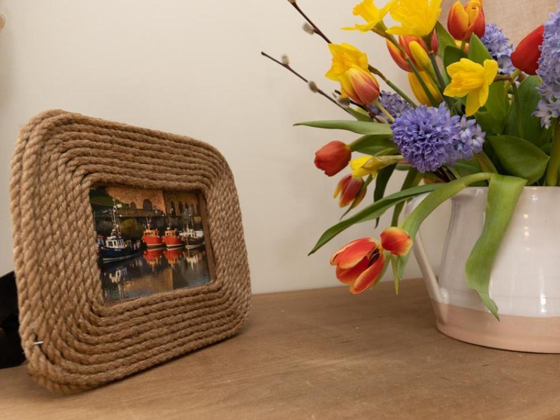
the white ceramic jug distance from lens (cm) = 62.6
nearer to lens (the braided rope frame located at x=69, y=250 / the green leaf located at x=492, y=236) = braided rope frame
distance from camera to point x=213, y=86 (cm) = 92.2
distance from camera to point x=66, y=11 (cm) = 79.5
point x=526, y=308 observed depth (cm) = 62.0
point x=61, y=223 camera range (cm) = 50.6
